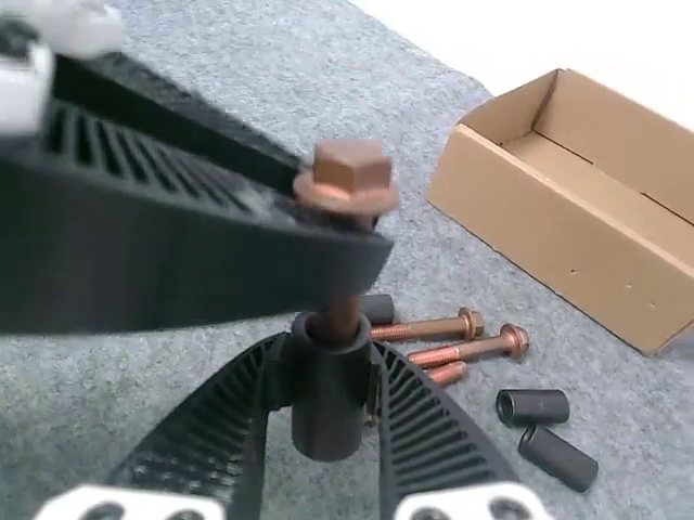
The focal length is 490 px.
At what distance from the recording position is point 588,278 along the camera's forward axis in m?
0.31

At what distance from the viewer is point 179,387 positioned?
23.8 cm

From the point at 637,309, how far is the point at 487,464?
10.33 inches

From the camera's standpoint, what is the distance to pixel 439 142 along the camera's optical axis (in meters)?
0.43

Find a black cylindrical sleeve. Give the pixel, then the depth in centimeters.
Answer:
[329, 406], 12.1 centimeters

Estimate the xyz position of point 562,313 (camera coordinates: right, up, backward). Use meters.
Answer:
(0.136, -0.035, -0.325)

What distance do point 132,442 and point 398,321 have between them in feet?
0.50

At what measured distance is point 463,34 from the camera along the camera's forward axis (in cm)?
52.4

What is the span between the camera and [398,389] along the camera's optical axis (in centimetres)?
10.7

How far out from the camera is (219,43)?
470 millimetres

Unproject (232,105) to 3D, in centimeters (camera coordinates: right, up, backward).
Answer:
(-10.3, 12.8, -40.4)

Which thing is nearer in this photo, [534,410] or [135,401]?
[135,401]

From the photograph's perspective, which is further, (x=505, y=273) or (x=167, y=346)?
(x=505, y=273)

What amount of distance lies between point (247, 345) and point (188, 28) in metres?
0.36

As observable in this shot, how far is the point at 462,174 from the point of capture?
13.40 inches

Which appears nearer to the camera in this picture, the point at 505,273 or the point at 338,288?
the point at 338,288

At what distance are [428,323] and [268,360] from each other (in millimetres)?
180

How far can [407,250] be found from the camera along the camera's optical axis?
334 mm
